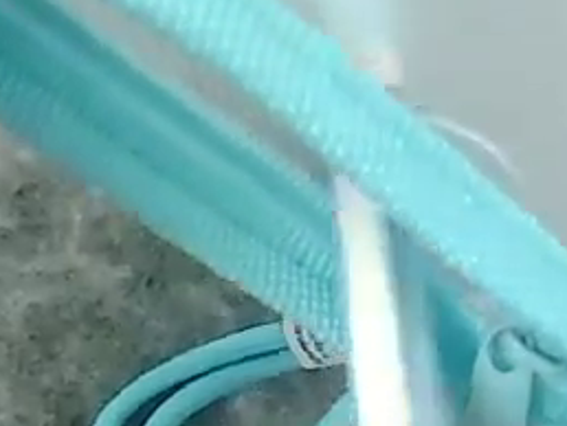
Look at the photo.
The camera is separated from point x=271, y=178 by 0.127 metres.
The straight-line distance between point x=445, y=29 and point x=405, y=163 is 0.126 metres.
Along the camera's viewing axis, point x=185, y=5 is 0.102 metres out.
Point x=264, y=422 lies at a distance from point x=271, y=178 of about 0.102 metres.
